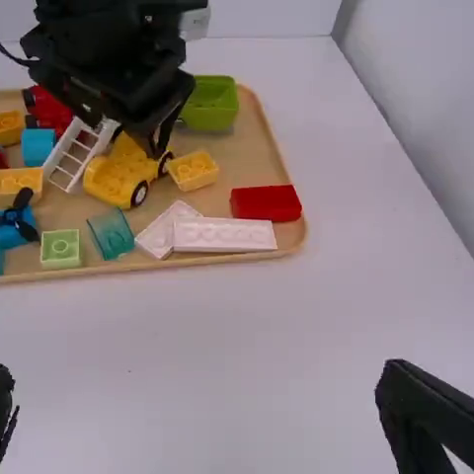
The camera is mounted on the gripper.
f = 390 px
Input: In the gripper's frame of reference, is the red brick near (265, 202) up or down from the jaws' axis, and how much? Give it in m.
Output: 0.059 meters down.
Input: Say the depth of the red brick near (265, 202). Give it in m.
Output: Approximately 0.380 meters.
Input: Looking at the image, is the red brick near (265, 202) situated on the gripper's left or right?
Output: Right.
